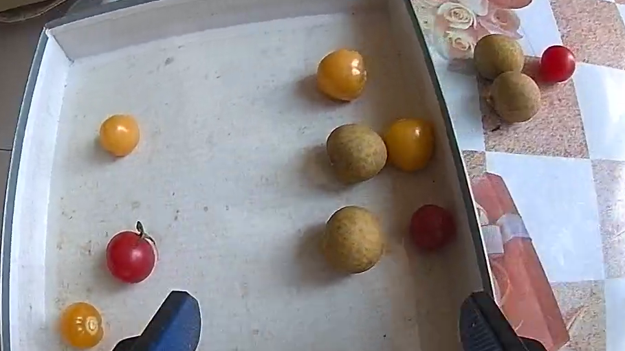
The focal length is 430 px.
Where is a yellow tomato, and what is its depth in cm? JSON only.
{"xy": [411, 139], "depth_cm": 18.4}
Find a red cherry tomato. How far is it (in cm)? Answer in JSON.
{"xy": [132, 253], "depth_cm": 16.5}
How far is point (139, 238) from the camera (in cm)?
17.0
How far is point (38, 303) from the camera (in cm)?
17.2
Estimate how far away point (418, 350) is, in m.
0.169
